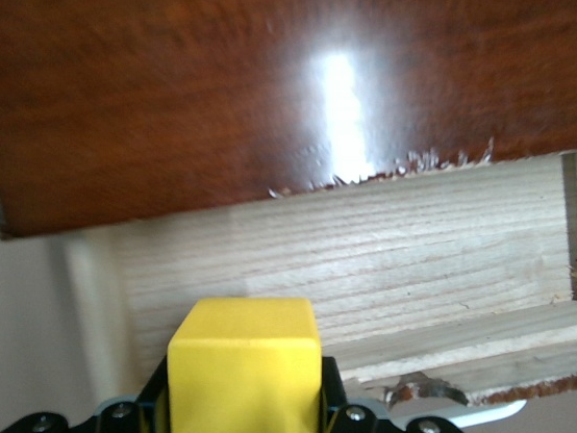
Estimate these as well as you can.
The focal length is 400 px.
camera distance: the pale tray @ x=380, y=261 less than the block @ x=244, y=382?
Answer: No.
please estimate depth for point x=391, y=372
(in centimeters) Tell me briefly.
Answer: About 22.6 cm from the camera.
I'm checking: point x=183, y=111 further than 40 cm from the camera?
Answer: No.
